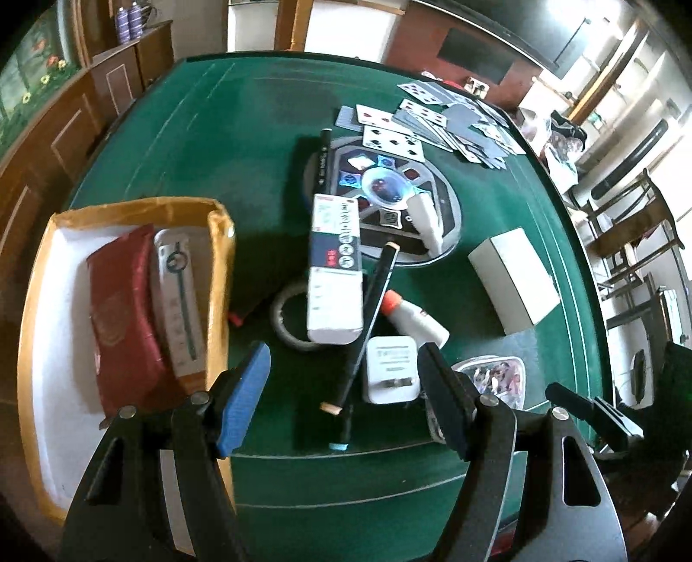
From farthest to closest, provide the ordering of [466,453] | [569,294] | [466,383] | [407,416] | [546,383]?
[569,294] → [546,383] → [407,416] → [466,383] → [466,453]

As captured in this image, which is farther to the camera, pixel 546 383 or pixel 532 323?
pixel 546 383

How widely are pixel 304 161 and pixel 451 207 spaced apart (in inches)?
7.36

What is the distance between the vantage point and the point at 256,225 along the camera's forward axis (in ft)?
0.782

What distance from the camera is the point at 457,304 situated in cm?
25.3

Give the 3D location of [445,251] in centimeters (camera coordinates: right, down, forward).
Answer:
(10.9, -3.4, 27.5)

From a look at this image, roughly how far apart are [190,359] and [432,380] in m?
0.160

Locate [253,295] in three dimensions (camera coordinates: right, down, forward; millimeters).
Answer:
(-76, 10, 213)

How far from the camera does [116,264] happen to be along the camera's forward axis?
16.7cm

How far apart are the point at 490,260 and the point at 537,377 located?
156mm

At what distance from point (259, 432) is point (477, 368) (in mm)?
181

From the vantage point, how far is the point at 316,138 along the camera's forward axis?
0.304 metres

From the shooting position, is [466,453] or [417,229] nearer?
[466,453]

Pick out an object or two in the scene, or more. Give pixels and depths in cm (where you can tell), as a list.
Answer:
- tall white carton (335, 267): 17.7 cm
- small orange-capped bottle (415, 319): 20.6 cm
- white charger (392, 370): 18.6 cm
- red pouch (121, 319): 15.1 cm
- black pen (368, 324)
- round dice console (389, 194): 28.8 cm

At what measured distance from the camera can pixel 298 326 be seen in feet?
0.693

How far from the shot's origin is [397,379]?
0.604 ft

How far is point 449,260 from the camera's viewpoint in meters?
0.272

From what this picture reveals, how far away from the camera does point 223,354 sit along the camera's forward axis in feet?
0.563
